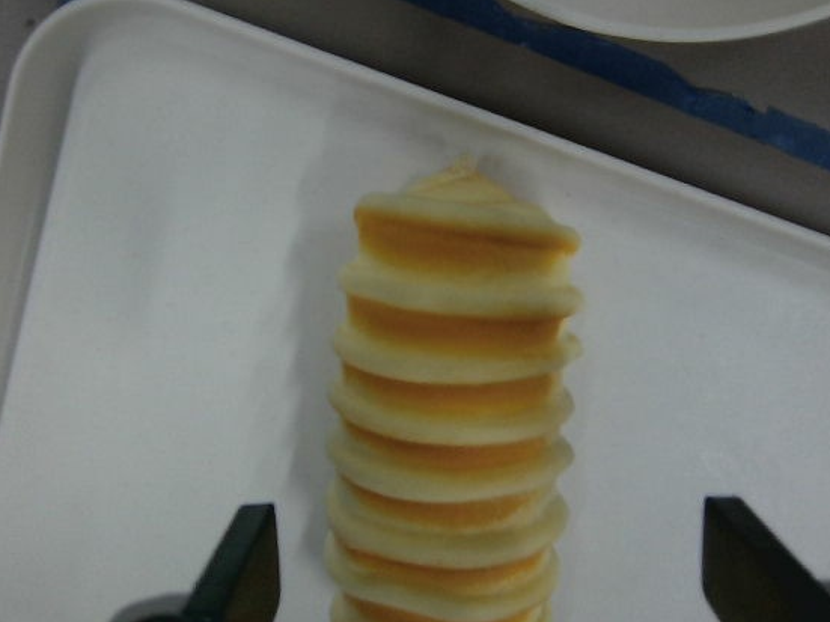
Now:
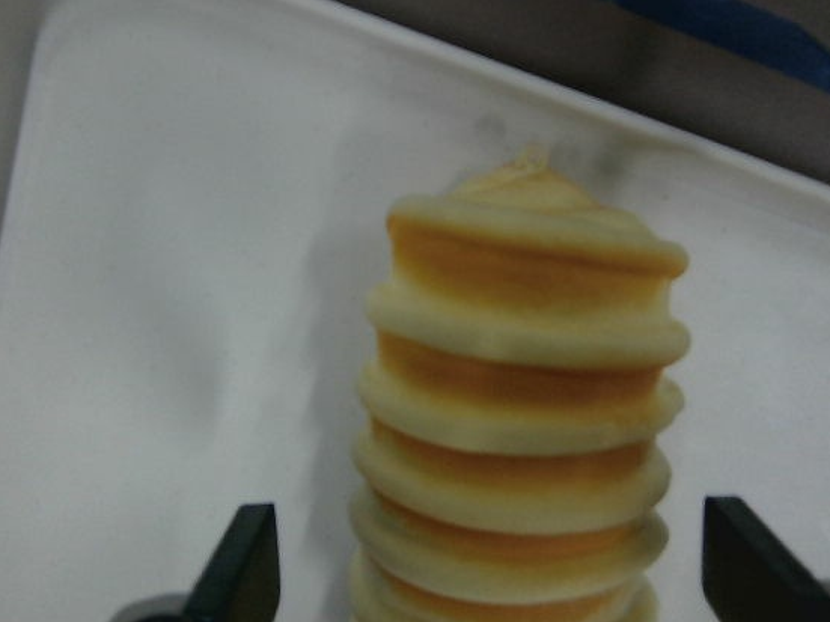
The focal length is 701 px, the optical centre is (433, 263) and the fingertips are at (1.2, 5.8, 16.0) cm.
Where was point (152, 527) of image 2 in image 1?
[162, 473]
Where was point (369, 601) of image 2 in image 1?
[343, 514]
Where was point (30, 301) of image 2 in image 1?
[65, 285]
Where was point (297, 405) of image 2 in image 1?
[282, 366]
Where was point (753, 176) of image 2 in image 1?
[633, 179]
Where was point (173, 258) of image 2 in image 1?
[184, 247]
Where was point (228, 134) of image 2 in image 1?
[229, 148]
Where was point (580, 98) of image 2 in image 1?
[501, 120]
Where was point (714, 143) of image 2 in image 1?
[603, 154]
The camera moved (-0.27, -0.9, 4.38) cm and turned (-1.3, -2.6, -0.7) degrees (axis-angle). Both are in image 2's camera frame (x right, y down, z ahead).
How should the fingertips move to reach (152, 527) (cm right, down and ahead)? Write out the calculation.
In image 1: (162, 473)
Lens distortion: small
With the camera's turn undone = (162, 473) rotated by (1.3, 2.6, 0.7) degrees = (197, 449)
Shift in y = 449 - 527 = -78 px
Pixels from centre = 449 - 263 = 186 px
Depth = (focal length * move down - pixels from centre * move ahead) / shift = (701 * (-0.9) - 186 * 4.38) / (-78) = (-630.9 - 814.68) / (-78) = -1445.58 / (-78) = 18.5 cm
Right of the camera = (x - centre x) * depth / focal length = (152 - 433) * 18.5 / 701 = -7.4 cm
Down from the camera = (y - centre y) * depth / focal length = (527 - 263) * 18.5 / 701 = 7.0 cm
Offset = (right, down, depth) - fingertips = (-7.4, 7.0, 18.5) - (1.2, 5.8, 16.0) = (-8.6, 1.2, 2.5) cm
Between the fingers? no
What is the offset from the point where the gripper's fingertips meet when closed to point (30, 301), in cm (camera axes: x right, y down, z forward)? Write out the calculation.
In image 1: (65, 285)
Lens distortion: small
With the camera's turn undone = (65, 285) rotated by (1.3, 2.6, 0.7) degrees = (105, 265)
Shift in x = 105 - 30 = 75 px
Pixels from centre = 105 - 433 = -328 px
Depth = (focal length * move right - pixels from centre * move ahead) / shift = (701 * (-0.27) - (-328) * 4.38) / 75 = (-189.27 - (-1436.64)) / 75 = 1247.37 / 75 = 16.6 cm
Right of the camera = (x - centre x) * depth / focal length = (30 - 433) * 16.6 / 701 = -9.5 cm
Down from the camera = (y - centre y) * depth / focal length = (301 - 263) * 16.6 / 701 = 0.9 cm
Offset = (right, down, depth) - fingertips = (-9.5, 0.9, 16.6) - (1.2, 5.8, 16.0) = (-10.7, -4.9, 0.6) cm
Between the fingers? no
